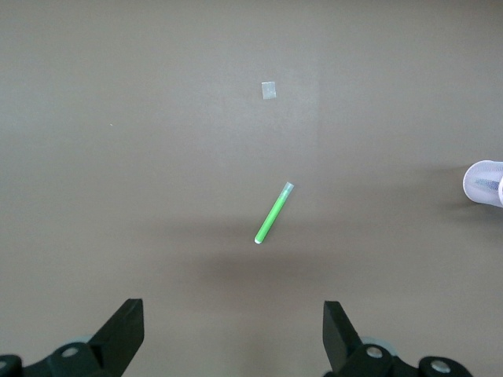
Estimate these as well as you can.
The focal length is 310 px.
Quick sanity check: is the green pen at (275, 211) closer than 770 mm to the end effector tips? Yes or no? Yes.
